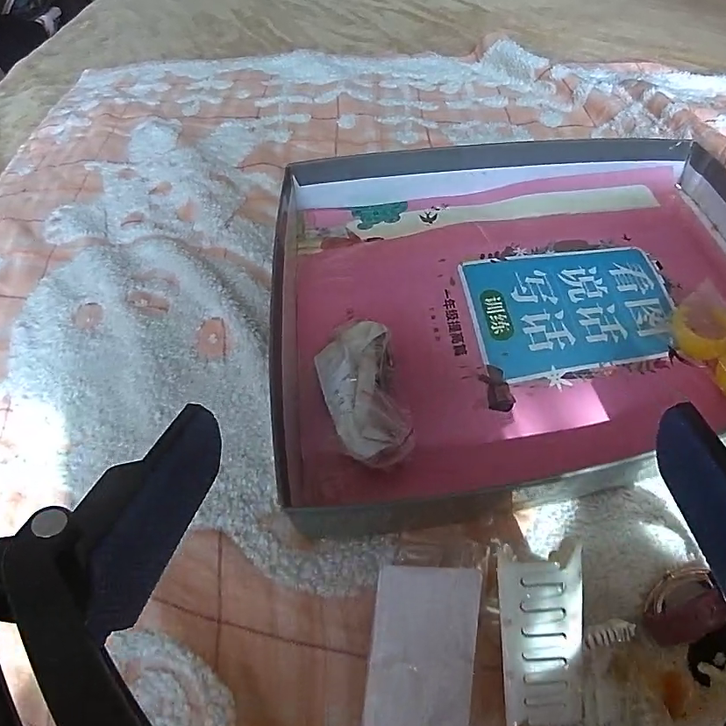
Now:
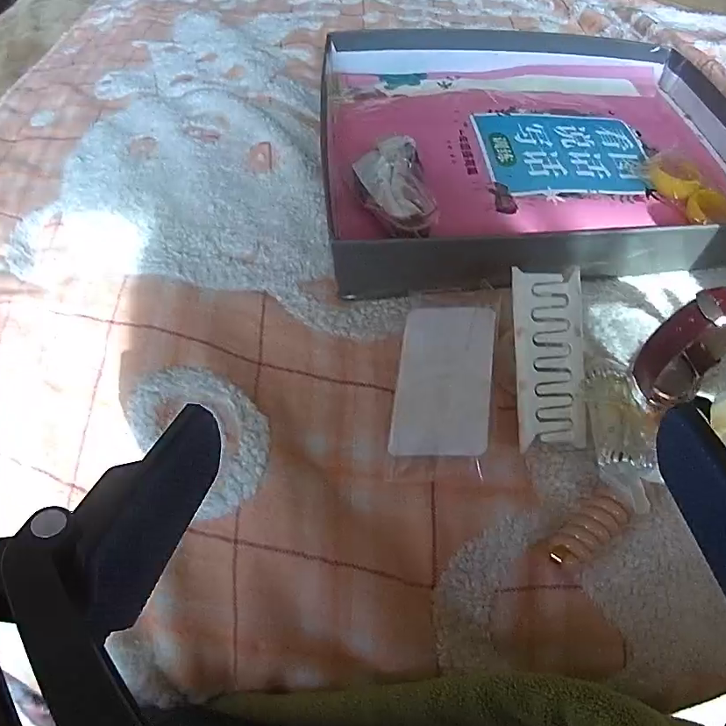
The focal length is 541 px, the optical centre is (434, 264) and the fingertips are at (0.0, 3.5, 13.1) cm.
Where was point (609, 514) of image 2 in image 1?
out of view
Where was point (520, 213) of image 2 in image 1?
[517, 409]
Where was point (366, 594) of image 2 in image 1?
out of view
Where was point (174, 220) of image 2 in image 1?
[118, 430]
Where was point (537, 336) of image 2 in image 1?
[527, 627]
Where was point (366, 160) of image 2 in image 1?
[329, 357]
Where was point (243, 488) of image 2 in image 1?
out of view
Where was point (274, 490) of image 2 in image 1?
out of view
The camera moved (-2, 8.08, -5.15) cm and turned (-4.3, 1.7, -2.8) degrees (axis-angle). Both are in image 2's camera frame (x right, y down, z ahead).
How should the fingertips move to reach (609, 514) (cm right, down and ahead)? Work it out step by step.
In image 1: out of view, so can't triangulate
Estimated depth ~ 18.3 cm
Right of the camera ~ 6.7 cm
Down from the camera ~ 9.6 cm
Offset = (right, down, depth) - fingertips = (6.7, 9.6, 18.3) - (0.0, 3.5, 13.1) = (6.7, 6.1, 5.2) cm
Would the fingertips close on that exact spot? no
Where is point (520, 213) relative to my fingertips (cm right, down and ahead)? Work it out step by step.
In image 1: (517, 409)
Lens distortion: small
With the camera's turn undone = (517, 409) rotated by (4.3, -1.7, 2.8) degrees = (493, 369)
Shift in y = 369 - 213 = 156 px
Pixels from centre = 369 - 264 = 105 px
Depth = (focal length * move down - pixels from centre * move ahead) / shift = (541 * 8.08 - 105 * (-5.15)) / 156 = (4371.28 - (-540.75)) / 156 = 4912.03 / 156 = 31.5 cm
Right of the camera = (x - centre x) * depth / focal length = (520 - 434) * 31.5 / 541 = 5.0 cm
Down from the camera = (y - centre y) * depth / focal length = (213 - 264) * 31.5 / 541 = -3.0 cm
Offset = (right, down, depth) - fingertips = (5.0, -3.0, 31.5) - (0.0, 3.5, 13.1) = (5.0, -6.5, 18.4) cm
Would the fingertips close on that exact spot? no
